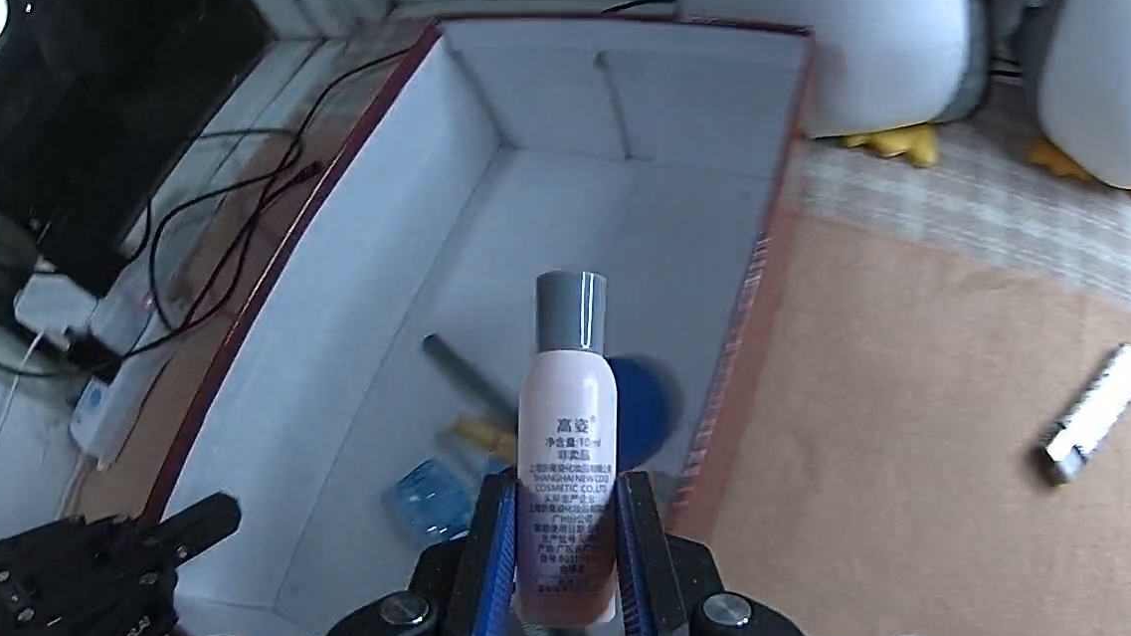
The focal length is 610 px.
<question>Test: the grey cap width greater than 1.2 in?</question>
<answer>no</answer>
